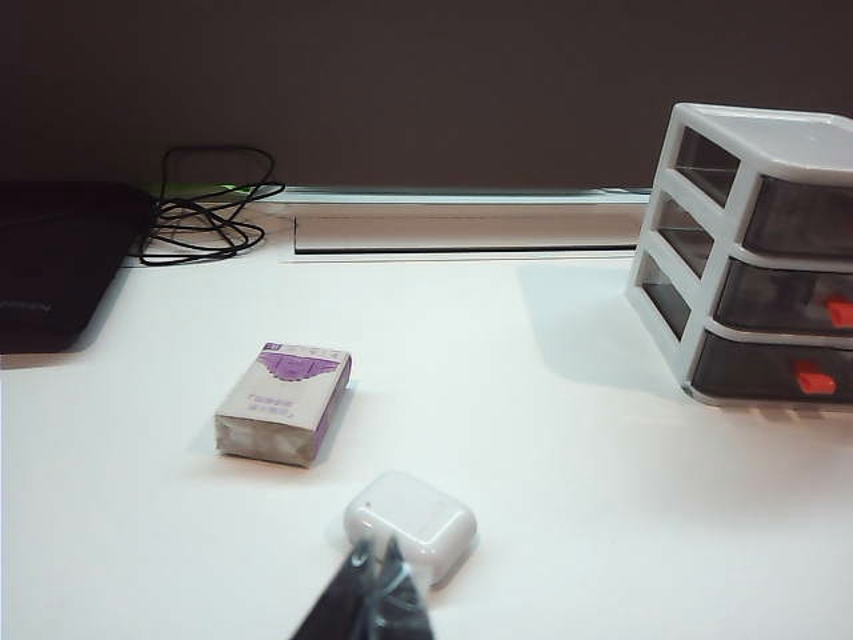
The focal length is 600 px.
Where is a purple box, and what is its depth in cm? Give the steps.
Location: (285, 399)
Edge pixels: (228, 393), (334, 411)
Apparent size = sqrt((334 - 228)^2 + (411 - 393)^2) = 108 px
Real size: about 5.8 cm
Distance from the camera = focal length * real size / apparent size = 600 * 5.8 / 108 = 32.2 cm
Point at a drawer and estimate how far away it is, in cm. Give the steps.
Location: (787, 295)
Edge pixels: (782, 331), (789, 271)
Apparent size = sqrt((789 - 782)^2 + (331 - 271)^2) = 60 px
Real size: about 3.8 cm
Distance from the camera = focal length * real size / apparent size = 600 * 3.8 / 60 = 38.0 cm
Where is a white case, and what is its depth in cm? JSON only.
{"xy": [411, 522], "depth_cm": 27.1}
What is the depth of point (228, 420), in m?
0.320
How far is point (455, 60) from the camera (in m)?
0.615
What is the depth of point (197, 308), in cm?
46.4
